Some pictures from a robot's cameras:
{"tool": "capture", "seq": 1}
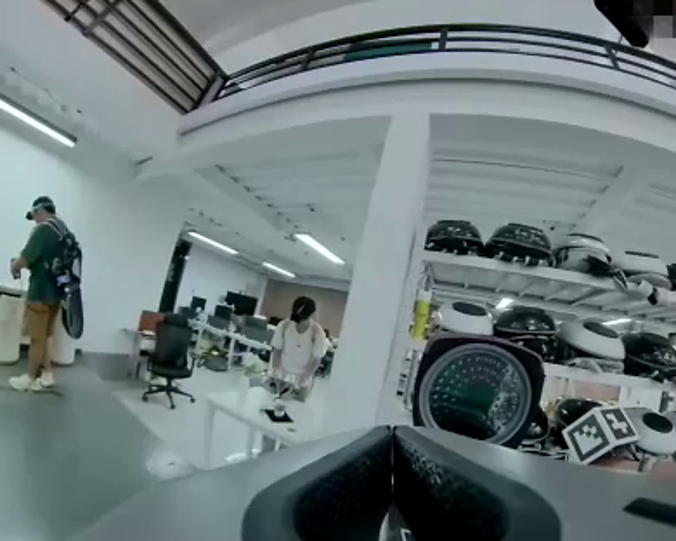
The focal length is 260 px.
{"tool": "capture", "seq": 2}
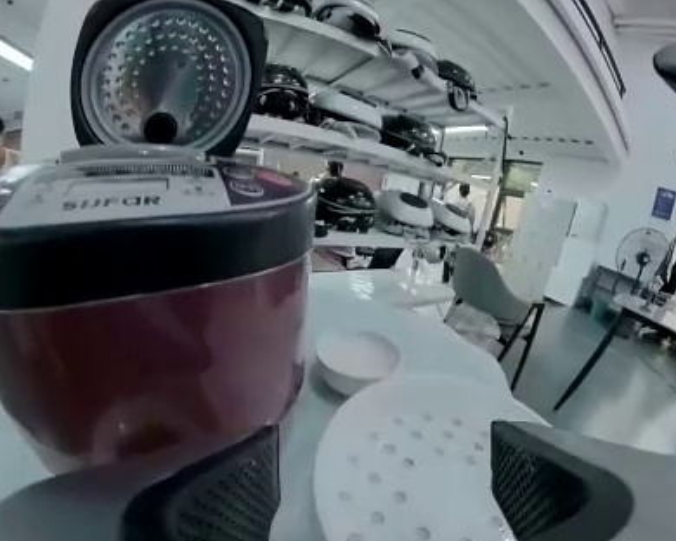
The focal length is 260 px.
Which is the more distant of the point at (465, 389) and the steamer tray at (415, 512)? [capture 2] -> The point at (465, 389) is more distant.
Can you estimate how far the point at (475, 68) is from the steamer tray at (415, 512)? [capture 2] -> That's roughly 3.68 meters.
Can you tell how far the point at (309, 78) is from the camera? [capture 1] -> I'd estimate 1.71 meters.
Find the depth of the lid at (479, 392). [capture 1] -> Somewhere near 0.44 meters.
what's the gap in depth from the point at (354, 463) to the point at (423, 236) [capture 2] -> Roughly 1.24 meters farther from the camera.
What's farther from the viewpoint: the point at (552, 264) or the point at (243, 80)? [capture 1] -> The point at (243, 80) is further away.
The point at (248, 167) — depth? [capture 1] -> Roughly 2.98 meters from the viewpoint.
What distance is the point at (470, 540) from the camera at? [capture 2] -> Roughly 0.12 meters.
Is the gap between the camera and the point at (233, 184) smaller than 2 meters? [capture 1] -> nope
